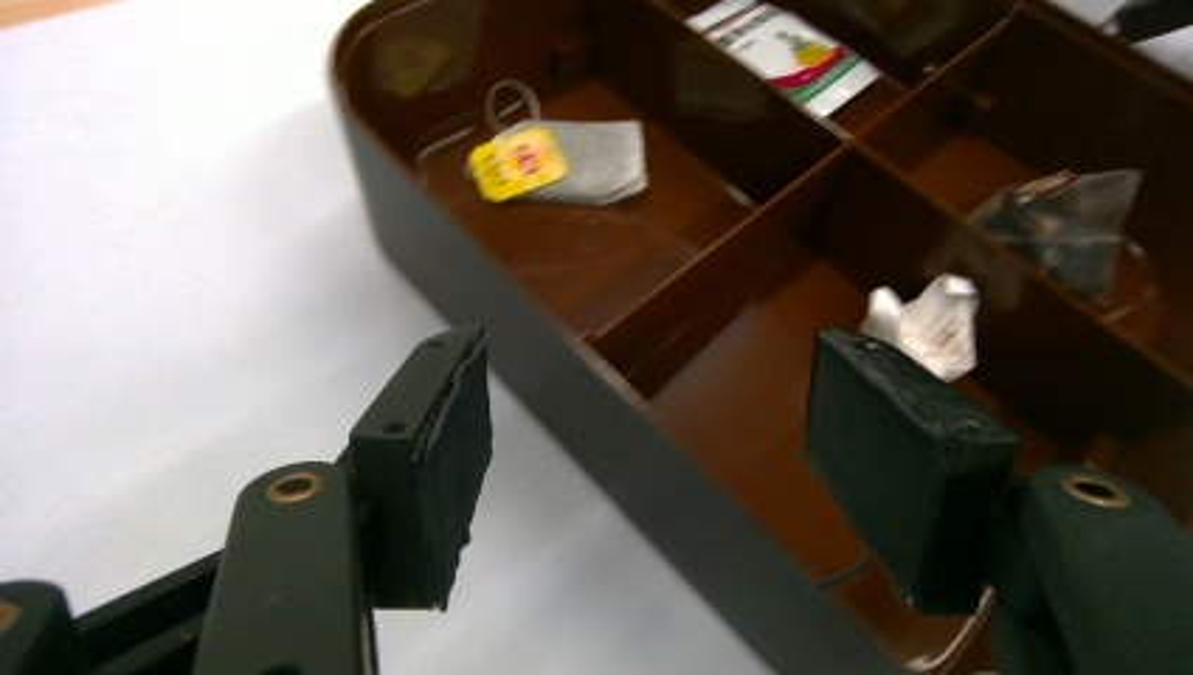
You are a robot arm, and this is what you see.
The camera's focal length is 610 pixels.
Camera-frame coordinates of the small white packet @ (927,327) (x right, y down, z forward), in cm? (10.3, -0.3, 18.9)
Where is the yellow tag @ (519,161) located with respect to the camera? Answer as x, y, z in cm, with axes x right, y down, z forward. (-2.9, -6.6, 22.9)
